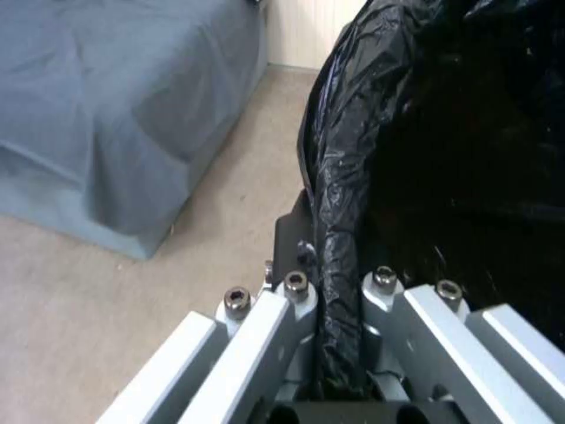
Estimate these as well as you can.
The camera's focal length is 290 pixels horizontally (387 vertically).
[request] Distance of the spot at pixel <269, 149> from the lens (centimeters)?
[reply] 84.0 centimeters.
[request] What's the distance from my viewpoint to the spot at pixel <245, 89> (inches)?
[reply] 34.0 inches.
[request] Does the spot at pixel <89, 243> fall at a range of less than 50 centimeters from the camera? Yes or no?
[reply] No.
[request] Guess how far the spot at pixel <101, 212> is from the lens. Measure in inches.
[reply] 18.5 inches.
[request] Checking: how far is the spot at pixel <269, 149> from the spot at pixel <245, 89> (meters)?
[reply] 0.161 meters.
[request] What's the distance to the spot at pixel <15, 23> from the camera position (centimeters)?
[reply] 64.4 centimeters.
